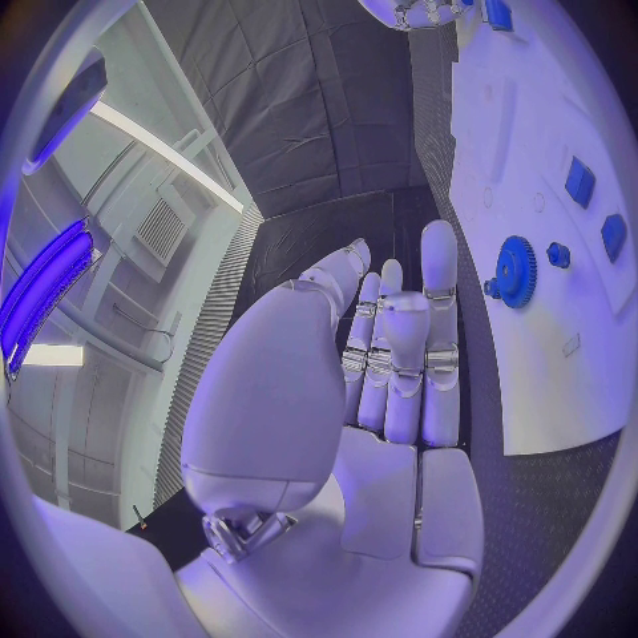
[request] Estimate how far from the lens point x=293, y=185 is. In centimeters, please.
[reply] 113.6 centimeters.
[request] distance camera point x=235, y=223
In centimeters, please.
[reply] 159.5 centimeters.
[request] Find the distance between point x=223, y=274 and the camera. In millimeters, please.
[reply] 1325 millimeters.
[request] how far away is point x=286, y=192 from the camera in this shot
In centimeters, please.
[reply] 118.2 centimeters.
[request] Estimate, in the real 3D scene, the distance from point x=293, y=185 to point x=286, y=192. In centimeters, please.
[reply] 7.4 centimeters.
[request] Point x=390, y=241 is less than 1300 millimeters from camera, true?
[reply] Yes.
